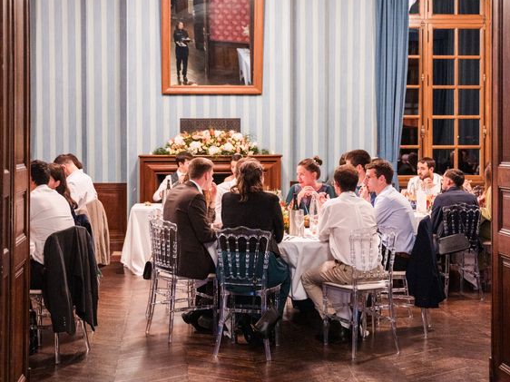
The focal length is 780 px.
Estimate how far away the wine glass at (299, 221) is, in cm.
594.5
